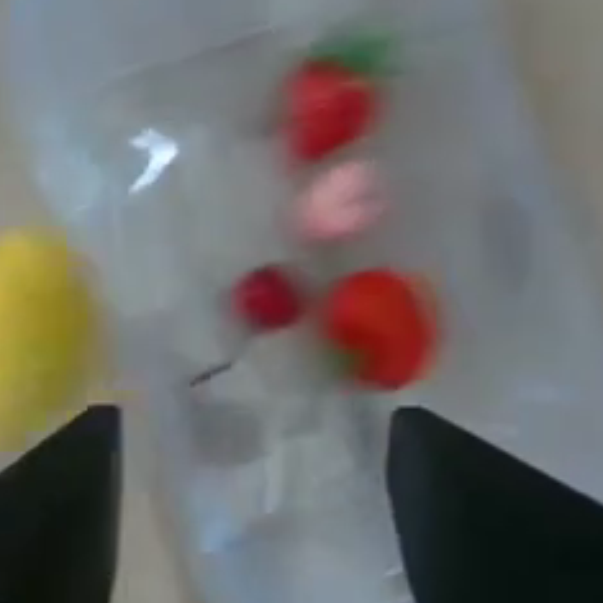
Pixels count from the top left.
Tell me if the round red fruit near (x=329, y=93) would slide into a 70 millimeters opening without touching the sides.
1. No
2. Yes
2
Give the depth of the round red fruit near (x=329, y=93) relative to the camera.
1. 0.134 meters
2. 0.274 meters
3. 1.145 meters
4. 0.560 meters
2
